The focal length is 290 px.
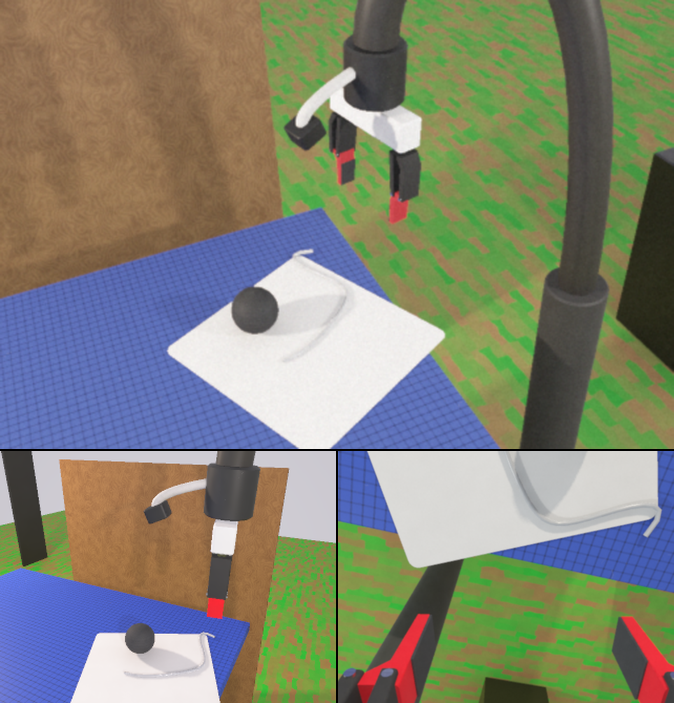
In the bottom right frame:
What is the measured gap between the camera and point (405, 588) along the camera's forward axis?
1304mm

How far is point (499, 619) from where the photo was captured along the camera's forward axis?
54.43 inches

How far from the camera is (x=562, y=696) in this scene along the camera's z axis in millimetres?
1592

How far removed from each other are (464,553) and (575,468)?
15.2 centimetres

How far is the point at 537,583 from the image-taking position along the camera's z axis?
130.6cm

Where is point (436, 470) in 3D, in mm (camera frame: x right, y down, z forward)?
(-72, -110, 296)

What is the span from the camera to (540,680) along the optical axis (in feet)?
5.06

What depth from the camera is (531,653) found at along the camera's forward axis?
146.7 centimetres

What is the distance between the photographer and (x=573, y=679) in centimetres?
154.5

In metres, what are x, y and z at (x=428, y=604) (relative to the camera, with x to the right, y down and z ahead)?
(-0.154, 0.055, 0.579)

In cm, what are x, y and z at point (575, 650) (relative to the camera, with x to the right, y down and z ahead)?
(34.8, 36.5, 146.5)

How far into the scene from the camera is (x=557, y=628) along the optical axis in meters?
1.41

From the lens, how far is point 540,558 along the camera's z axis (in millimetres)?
341

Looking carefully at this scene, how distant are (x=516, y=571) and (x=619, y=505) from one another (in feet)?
3.18
